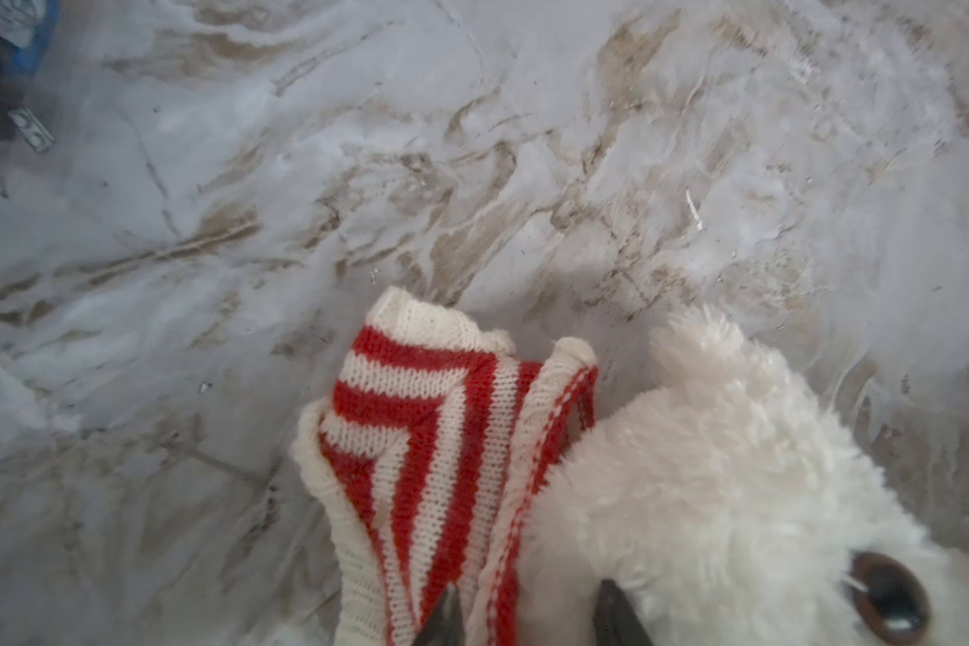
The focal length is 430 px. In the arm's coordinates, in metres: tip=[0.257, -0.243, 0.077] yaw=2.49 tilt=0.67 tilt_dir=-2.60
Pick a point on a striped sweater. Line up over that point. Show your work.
Striped sweater: at (425, 451)
Spot straight below the gripper: (524, 617)
Error right in the image ≈ -0.020 m
Error up in the image ≈ 0.033 m
Image right, in the arm's axes = (cos(yaw), sin(yaw)) = (cos(2.49), sin(2.49)) = (-0.795, 0.606)
Image up, in the arm's axes = (-sin(yaw), cos(yaw)) = (-0.606, -0.795)
Move = error right × image right + error up × image up = -0.020 × (-0.795, 0.606) + 0.033 × (-0.606, -0.795) = (-0.004, -0.038) m
Target = tip + move = (0.257, -0.243) + (-0.004, -0.038) = (0.253, -0.281) m
Distance to move = √((-0.004)² + (-0.038)²) = 0.038 m
Already lined up (within 0.02 m)? 0.038 ≥ 0.02, so no
